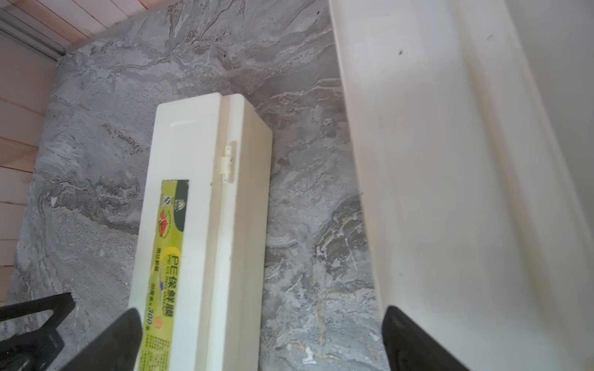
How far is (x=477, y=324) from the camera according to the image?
0.14 metres

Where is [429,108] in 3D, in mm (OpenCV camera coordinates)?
(77, -43, 158)

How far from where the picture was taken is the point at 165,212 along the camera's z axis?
197 mm

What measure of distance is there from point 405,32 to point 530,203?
0.374ft

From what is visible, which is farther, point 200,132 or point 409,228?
point 200,132

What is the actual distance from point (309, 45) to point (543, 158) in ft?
0.76

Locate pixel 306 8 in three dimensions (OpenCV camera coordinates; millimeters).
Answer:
(9, -200, 300)

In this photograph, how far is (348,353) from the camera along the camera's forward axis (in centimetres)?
22.4

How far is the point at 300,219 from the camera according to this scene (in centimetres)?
25.8

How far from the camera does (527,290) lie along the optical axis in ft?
0.45

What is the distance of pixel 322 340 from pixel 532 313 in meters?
0.15

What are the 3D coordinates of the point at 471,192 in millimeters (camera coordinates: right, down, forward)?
(92, 3, 147)

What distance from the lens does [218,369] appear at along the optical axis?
17.3cm

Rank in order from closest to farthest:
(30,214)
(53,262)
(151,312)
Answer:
(151,312)
(53,262)
(30,214)

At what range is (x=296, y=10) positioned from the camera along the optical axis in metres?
0.30

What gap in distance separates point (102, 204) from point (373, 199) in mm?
408

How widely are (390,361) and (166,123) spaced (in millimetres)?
224

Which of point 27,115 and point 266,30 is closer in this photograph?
point 266,30

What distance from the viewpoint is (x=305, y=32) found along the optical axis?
0.964 ft

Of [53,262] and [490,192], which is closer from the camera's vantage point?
[490,192]

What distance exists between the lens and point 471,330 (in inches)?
5.33

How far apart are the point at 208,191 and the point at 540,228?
0.19 metres

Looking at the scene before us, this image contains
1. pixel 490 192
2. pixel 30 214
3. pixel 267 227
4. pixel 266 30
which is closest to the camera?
pixel 490 192
